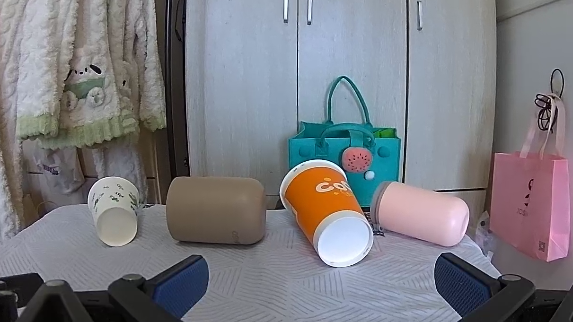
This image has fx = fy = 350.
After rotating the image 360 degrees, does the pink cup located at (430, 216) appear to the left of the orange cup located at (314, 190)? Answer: no
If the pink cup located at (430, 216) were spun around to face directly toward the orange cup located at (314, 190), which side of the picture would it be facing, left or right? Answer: left
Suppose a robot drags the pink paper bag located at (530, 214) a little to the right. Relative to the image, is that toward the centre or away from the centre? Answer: away from the centre
